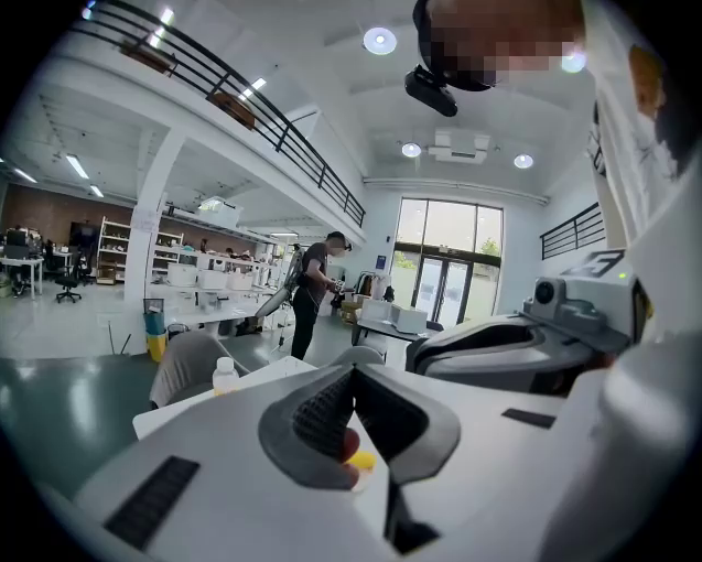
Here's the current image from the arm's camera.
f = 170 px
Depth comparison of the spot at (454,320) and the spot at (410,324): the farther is the spot at (454,320).
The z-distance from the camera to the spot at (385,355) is 6.4 ft.
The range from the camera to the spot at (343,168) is 13.4 ft.
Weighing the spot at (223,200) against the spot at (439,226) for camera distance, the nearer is the spot at (223,200).
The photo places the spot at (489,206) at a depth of 14.2 ft.
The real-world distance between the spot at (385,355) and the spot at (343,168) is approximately 15.2 ft.
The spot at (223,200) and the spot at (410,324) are 8.8 ft apart.
